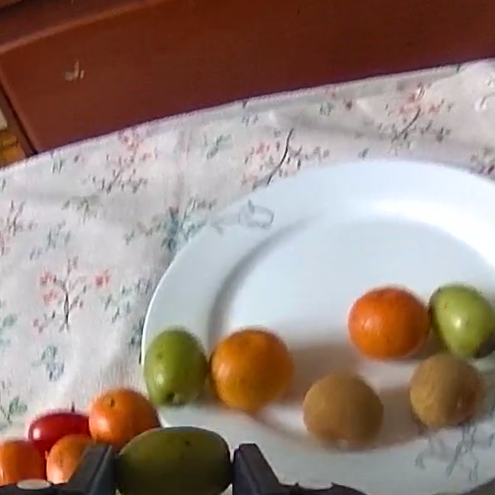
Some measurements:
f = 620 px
Query: For grasp planning: is the width of the oval green fruit at (176, 358) less than 0.04 m?
(A) No (B) Yes
Result: (B)
Query: To get to the oval green fruit at (176, 358) in this view, which way must the white plate at (283, 260) slide, left or right?
(A) right (B) left
Result: (B)
Query: right or left: where does the orange at (251, 362) have to go to get to the oval green fruit at (176, 358)?
(A) right (B) left
Result: (B)
Query: Is the orange at (251, 362) narrower than 0.02 m or not?
(A) No (B) Yes
Result: (A)
Query: The white plate at (283, 260) won't move. To reach it, does the oval green fruit at (176, 358) go up or down in the image?
(A) up (B) down
Result: (A)
Query: Is the orange at (251, 362) down or up from the white plate at (283, 260) as it appears in the image?
(A) up (B) down
Result: (B)
